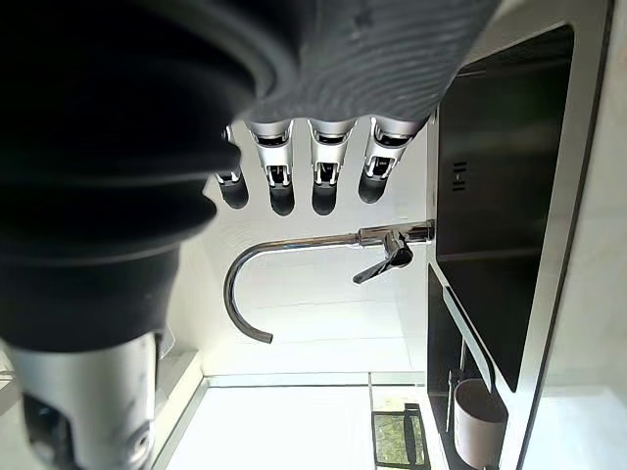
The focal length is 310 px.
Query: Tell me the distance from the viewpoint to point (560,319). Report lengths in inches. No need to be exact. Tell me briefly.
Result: Looks like 7 inches.
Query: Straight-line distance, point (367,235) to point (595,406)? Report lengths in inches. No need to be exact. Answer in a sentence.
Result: It's about 17 inches.
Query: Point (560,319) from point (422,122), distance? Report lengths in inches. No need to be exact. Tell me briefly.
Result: About 6 inches.
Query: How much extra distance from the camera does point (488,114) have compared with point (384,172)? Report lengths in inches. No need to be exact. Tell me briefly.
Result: Around 10 inches, I think.
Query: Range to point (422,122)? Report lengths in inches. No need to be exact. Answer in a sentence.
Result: I'd say 4 inches.
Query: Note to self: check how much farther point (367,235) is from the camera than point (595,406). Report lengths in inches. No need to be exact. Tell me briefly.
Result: By about 16 inches.
